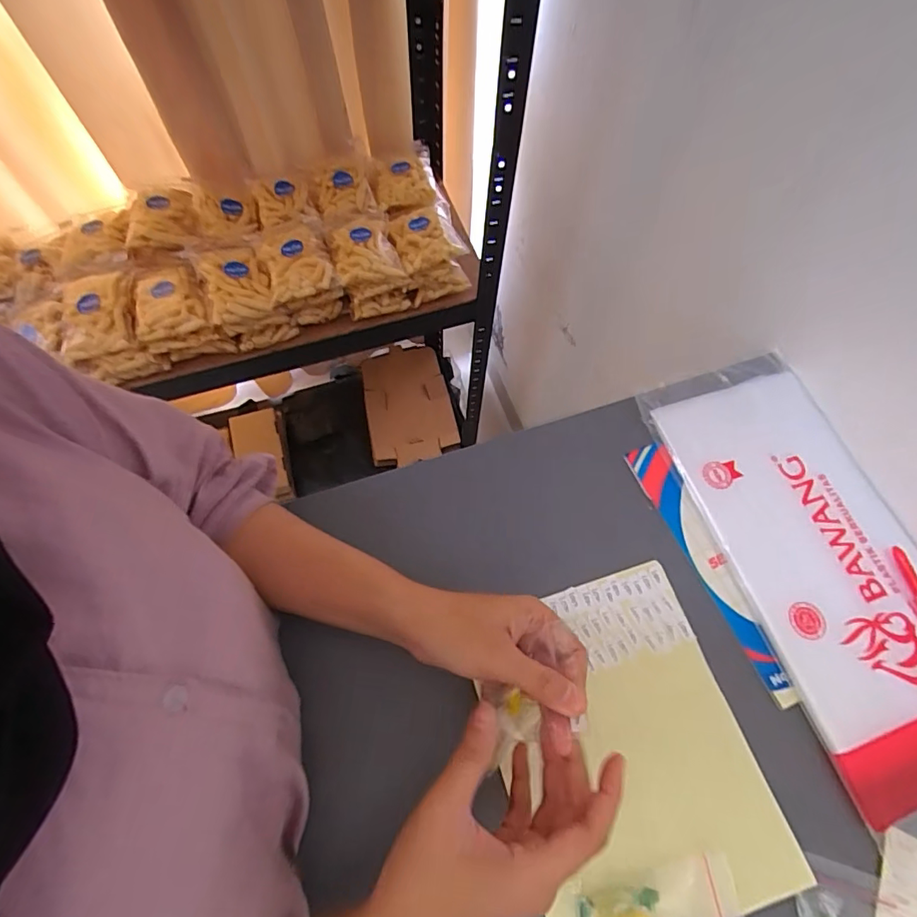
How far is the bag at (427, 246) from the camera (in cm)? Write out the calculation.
Opposite edges: (400, 214), (428, 274)
Physical span: about 9.1 cm
Apparent span = sqrt((428 - 400)^2 + (274 - 214)^2) = 66 px
Focal length: about 500 px
Distance from the camera = focal length * physical span / apparent span = 500 * 9.1 / 66 = 68.9 cm
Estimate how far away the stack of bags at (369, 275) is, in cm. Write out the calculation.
Opposite edges: (353, 218), (386, 315)
Physical span: about 14.0 cm
Apparent span = sqrt((386 - 353)^2 + (315 - 218)^2) = 102 px
Distance from the camera = focal length * physical span / apparent span = 500 * 14.0 / 102 = 68.6 cm
